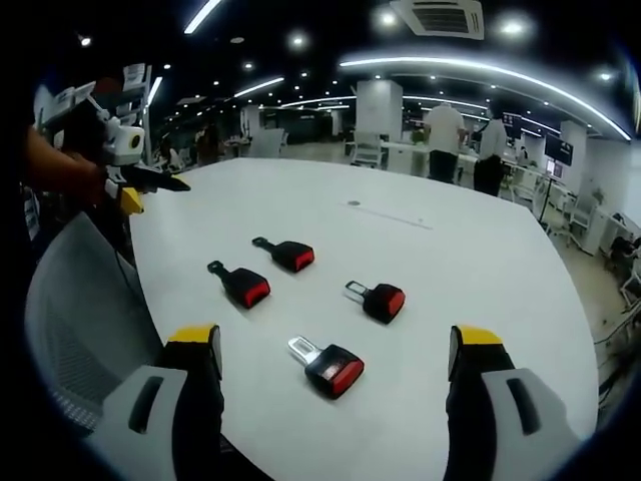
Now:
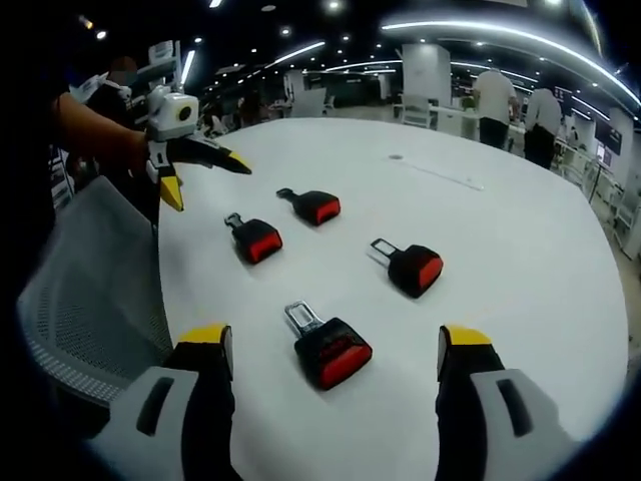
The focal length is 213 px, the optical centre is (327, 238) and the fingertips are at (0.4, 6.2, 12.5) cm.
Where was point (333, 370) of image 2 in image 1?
[338, 383]
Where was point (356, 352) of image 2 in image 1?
[353, 366]
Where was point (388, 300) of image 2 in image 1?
[366, 328]
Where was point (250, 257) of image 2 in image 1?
[245, 303]
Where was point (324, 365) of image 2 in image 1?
[331, 381]
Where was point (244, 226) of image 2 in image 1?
[233, 275]
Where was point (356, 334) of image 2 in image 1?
[350, 353]
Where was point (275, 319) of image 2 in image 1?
[281, 353]
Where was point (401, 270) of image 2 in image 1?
[373, 303]
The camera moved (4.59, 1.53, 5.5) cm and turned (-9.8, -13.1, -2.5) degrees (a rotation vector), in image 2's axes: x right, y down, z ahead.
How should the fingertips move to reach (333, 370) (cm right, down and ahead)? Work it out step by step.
Match in image 1: (338, 383)
Lens distortion: large, but it mostly cancels out here
Corrected for the turn = (338, 383) rotated by (9.8, 13.1, 2.5) degrees = (380, 340)
Parallax in x = 380 - 333 = 47 px
Pixels from centre = 380 - 327 = 53 px
Depth = (focal length × move right - pixels from centre × move ahead) / parallax = (213 × 4.59 - 53 × 5.5) / 47 = (977.67 - 291.5) / 47 = 686.17 / 47 = 14.6 cm
Right of the camera ≈ 0.5 cm
Down from the camera ≈ 10.6 cm
Offset = (right, down, depth) - fingertips = (0.5, 10.6, 14.6) - (0.4, 6.2, 12.5) = (0.1, 4.4, 2.1) cm
Between the fingers? no
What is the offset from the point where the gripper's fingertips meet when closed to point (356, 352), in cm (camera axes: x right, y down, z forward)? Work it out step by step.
Match in image 1: (353, 366)
Lens distortion: large, but it mostly cancels out here
Corrected for the turn = (353, 366) rotated by (9.8, 13.1, 2.5) degrees = (396, 327)
Parallax in x = 396 - 356 = 40 px
Pixels from centre = 396 - 327 = 69 px
Depth = (focal length × move right - pixels from centre × move ahead) / parallax = (213 × 4.59 - 69 × 5.5) / 40 = (977.67 - 379.5) / 40 = 598.17 / 40 = 15.0 cm
Right of the camera ≈ 2.3 cm
Down from the camera ≈ 9.1 cm
Offset = (right, down, depth) - fingertips = (2.3, 9.1, 15.0) - (0.4, 6.2, 12.5) = (1.9, 2.9, 2.5) cm
Between the fingers? no
